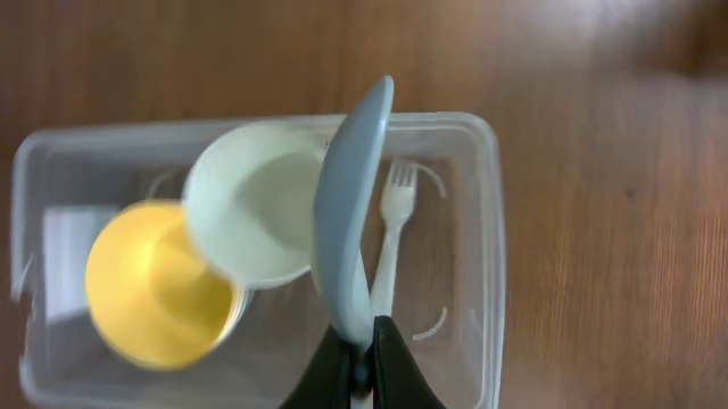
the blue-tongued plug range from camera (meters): no blue-tongued plug in view
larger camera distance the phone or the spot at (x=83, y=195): no phone in this image
pixel of the white fork: (x=391, y=227)
pixel of the pale bowl: (x=256, y=216)
